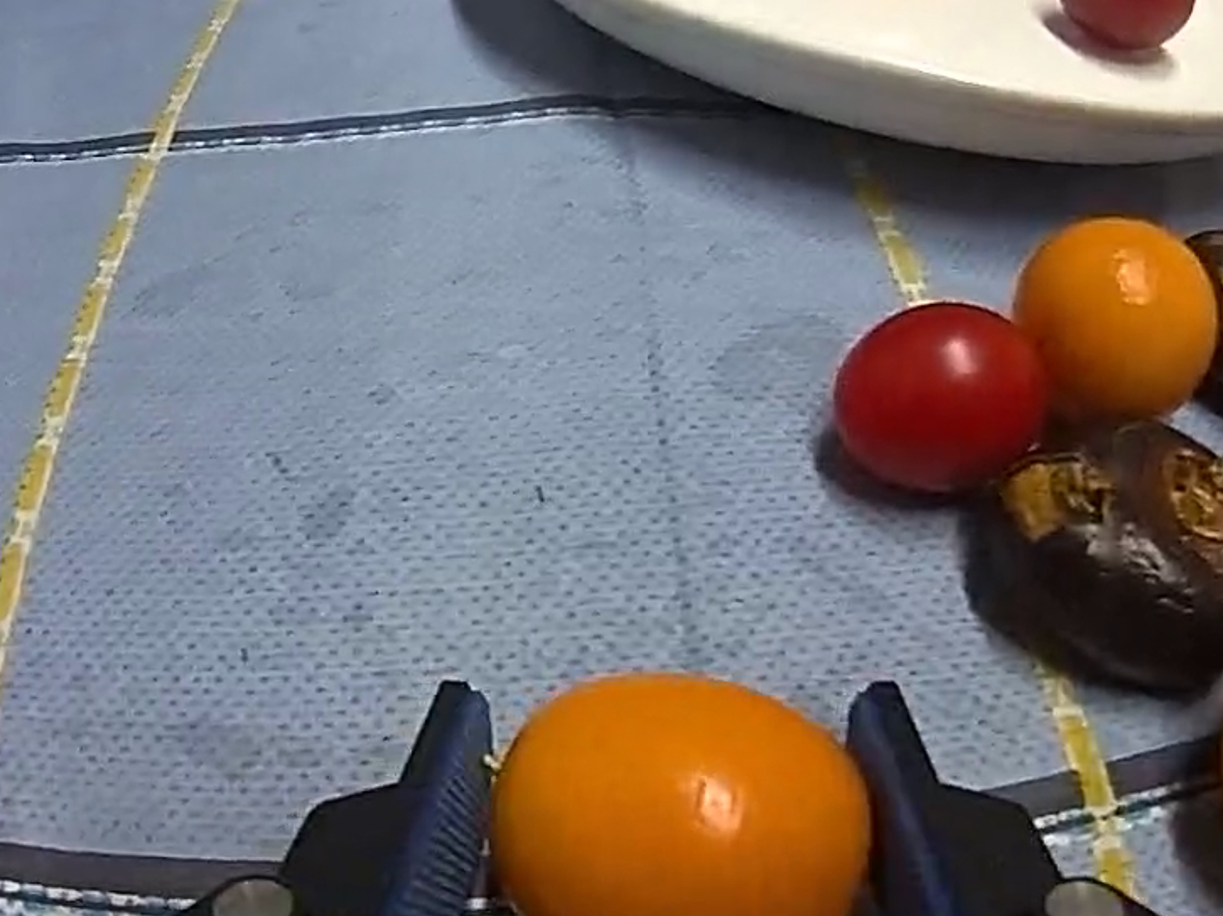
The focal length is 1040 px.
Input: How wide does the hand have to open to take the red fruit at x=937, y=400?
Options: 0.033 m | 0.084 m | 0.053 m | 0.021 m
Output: 0.033 m
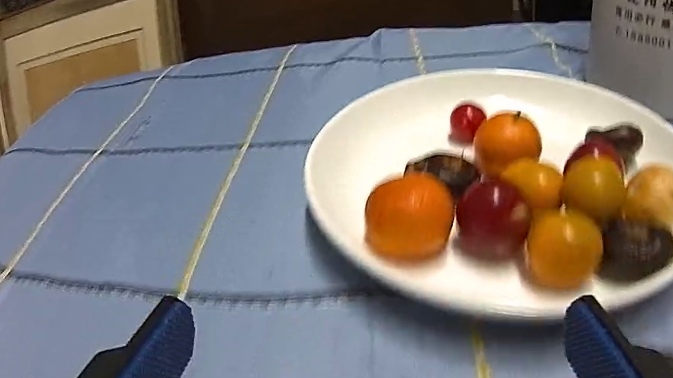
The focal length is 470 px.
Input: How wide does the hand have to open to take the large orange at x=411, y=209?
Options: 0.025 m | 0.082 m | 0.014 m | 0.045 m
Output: 0.045 m
